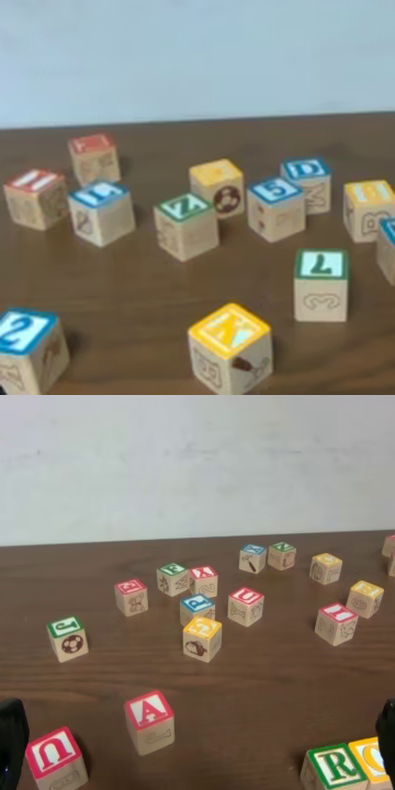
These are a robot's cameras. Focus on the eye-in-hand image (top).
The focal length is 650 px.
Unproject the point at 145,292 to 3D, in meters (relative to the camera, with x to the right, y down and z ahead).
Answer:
(-0.029, 0.058, 0.404)

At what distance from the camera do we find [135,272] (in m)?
0.42

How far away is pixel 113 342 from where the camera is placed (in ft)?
1.21

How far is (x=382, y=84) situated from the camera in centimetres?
59.8

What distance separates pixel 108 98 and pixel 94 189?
18.5 cm

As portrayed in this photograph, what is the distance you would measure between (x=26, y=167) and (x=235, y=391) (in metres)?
0.32

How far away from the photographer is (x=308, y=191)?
1.471 feet

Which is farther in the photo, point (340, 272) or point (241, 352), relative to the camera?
point (340, 272)

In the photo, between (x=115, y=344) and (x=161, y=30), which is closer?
(x=115, y=344)

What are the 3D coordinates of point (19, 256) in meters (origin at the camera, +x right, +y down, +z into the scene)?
(-0.113, 0.039, 0.452)

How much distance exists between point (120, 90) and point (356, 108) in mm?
221

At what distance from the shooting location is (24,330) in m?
0.34

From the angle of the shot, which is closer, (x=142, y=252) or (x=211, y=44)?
(x=142, y=252)

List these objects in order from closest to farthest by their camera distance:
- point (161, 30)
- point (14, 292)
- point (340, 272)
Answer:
point (340, 272), point (14, 292), point (161, 30)

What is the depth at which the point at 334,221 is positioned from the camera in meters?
0.45

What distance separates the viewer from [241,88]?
1.999 feet

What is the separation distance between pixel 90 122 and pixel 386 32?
28.7 cm

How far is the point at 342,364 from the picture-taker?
33.1 centimetres

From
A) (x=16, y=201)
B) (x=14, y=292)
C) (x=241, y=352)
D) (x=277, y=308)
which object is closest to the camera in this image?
(x=241, y=352)

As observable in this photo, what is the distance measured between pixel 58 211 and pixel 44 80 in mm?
180

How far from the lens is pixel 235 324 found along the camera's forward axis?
1.061 feet

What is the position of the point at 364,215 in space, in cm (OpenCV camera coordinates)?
(11.0, 1.2, 41.4)

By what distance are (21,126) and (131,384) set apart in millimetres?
364
